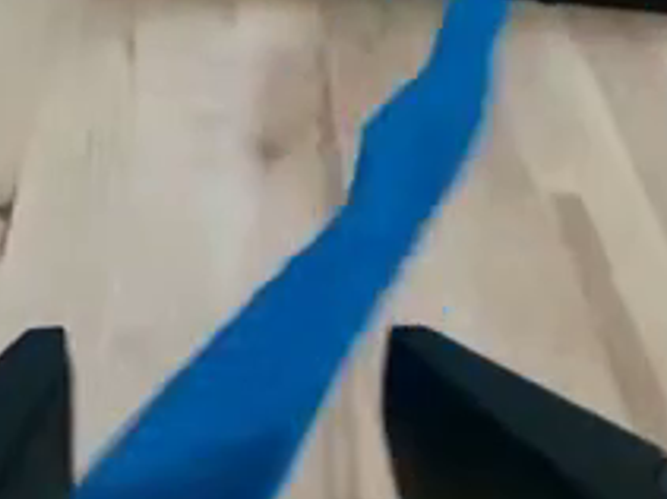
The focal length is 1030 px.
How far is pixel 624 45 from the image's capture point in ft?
1.844

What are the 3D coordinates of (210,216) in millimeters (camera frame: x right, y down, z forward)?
(-50, -13, 405)

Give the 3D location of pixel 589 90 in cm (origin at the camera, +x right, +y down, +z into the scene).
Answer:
(12.1, -7.8, 52.3)

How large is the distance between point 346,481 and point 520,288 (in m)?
0.120

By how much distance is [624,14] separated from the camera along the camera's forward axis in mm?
588

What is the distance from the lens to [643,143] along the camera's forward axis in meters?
0.500

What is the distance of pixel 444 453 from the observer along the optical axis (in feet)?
0.309

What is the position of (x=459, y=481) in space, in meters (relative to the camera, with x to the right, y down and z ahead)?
(0.010, 0.020, 0.091)

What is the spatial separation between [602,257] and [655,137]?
0.097 metres

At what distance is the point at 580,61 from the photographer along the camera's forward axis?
54.1cm

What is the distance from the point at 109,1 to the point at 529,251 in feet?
0.791

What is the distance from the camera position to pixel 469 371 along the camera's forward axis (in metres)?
0.096

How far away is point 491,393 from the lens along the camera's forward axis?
0.296ft

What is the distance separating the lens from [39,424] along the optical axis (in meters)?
0.079

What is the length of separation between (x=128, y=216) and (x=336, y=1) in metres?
0.207

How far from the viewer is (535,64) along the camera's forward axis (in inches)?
20.92
